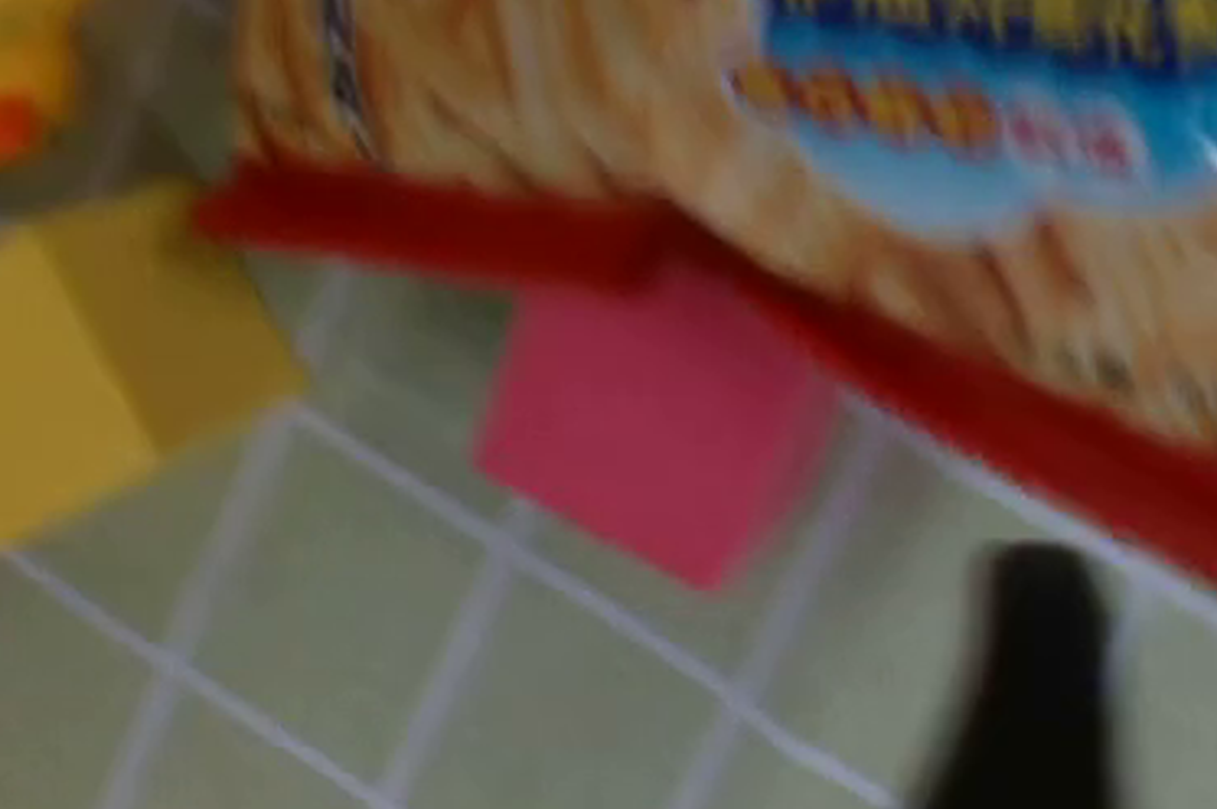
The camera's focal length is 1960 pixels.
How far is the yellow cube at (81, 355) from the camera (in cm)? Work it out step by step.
True size ~ 3.6 cm
Edge pixels: (16, 227), (145, 480)
Apparent size = sqrt((145 - 16)**2 + (480 - 227)**2) = 284 px
Distance = focal length * true size / apparent size = 1960 * 3.6 / 284 = 24.8 cm
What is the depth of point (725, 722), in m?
0.276
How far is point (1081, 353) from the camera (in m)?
0.178
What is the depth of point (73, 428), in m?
0.257
